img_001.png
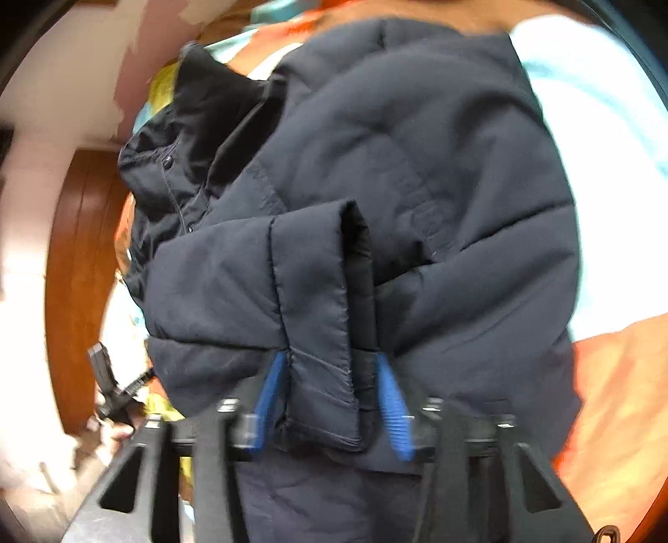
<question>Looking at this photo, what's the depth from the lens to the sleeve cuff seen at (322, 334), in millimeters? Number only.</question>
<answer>110</answer>
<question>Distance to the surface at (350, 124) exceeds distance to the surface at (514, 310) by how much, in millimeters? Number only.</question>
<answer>21</answer>
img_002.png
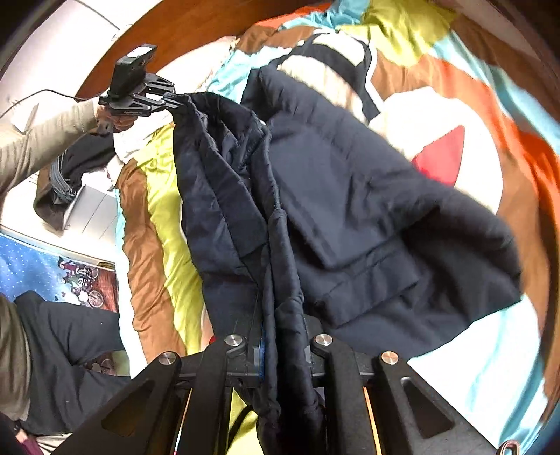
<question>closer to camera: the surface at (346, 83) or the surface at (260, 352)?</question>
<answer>surface at (260, 352)</answer>
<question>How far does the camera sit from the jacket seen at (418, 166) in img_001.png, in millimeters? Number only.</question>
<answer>95</answer>
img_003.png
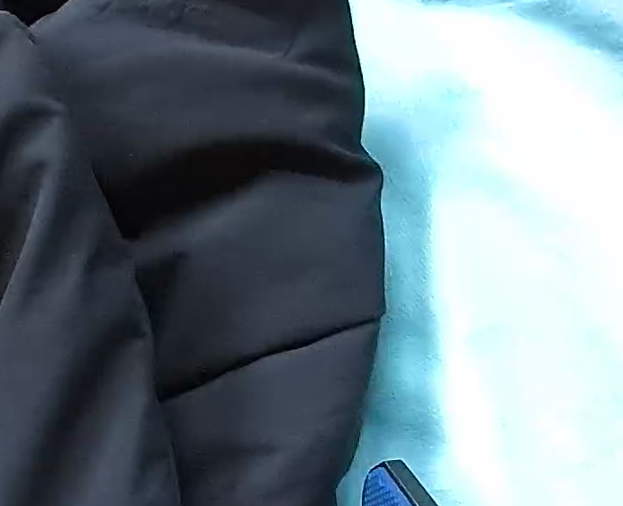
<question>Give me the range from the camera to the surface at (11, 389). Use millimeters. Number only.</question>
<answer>83</answer>
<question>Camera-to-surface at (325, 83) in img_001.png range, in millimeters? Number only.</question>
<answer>116</answer>
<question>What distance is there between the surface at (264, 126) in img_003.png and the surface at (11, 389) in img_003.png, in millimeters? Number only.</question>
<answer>75</answer>
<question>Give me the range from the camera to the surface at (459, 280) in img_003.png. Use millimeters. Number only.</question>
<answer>137</answer>
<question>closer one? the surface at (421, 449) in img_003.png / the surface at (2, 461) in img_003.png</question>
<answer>surface at (2, 461) in img_003.png</answer>
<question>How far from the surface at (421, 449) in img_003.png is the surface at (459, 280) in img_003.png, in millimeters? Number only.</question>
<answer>42</answer>
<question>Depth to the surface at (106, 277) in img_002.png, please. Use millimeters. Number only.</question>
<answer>891</answer>
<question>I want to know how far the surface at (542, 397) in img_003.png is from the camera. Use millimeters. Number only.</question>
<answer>122</answer>
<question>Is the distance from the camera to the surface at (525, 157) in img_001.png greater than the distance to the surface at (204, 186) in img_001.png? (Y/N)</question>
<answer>N.</answer>
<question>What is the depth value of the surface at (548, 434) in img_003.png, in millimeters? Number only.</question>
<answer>118</answer>
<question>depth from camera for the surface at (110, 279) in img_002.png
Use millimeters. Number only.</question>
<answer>900</answer>
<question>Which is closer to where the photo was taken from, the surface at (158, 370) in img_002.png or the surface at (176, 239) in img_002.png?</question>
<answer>surface at (158, 370) in img_002.png</answer>
